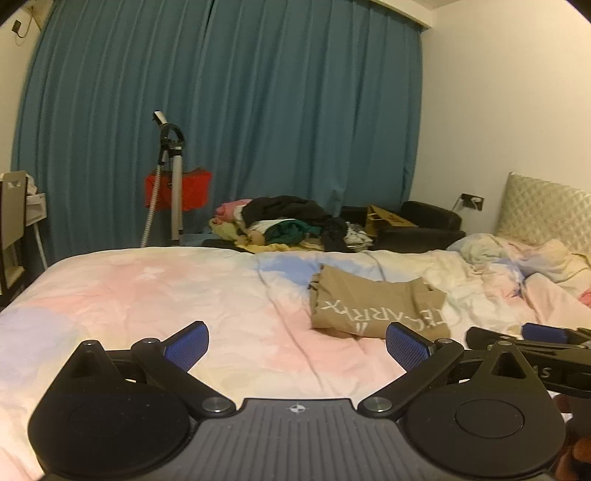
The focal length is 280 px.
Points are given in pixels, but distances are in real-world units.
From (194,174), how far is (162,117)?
1.231 feet

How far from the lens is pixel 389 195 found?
222.9cm

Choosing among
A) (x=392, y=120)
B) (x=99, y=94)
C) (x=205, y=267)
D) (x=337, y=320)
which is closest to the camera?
(x=337, y=320)

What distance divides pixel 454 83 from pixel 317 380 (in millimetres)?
2260

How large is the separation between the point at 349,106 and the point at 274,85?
22.60 inches

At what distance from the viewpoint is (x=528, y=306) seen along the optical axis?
63.7 centimetres

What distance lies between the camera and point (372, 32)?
5.437 ft

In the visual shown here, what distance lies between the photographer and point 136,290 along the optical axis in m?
0.557

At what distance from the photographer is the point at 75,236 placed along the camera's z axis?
4.877 feet

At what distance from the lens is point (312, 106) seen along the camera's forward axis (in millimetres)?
1776

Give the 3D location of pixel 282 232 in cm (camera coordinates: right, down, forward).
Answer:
(-8.6, -12.2, 149.8)

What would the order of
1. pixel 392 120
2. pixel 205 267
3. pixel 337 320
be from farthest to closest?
pixel 392 120 > pixel 205 267 > pixel 337 320

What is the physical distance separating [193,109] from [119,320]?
1540 millimetres

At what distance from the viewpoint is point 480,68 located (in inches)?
51.06

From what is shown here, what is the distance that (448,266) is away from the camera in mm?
909

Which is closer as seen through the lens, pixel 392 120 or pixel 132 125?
pixel 132 125

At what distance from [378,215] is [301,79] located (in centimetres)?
111.6

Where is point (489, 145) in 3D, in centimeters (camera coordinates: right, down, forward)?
(127.4, -73.3, 141.3)

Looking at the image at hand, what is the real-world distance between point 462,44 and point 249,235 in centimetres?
214.6

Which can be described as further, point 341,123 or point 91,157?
point 341,123

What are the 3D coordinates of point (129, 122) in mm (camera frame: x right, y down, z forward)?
(-1107, -874, 1420)

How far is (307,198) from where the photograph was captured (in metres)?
1.986
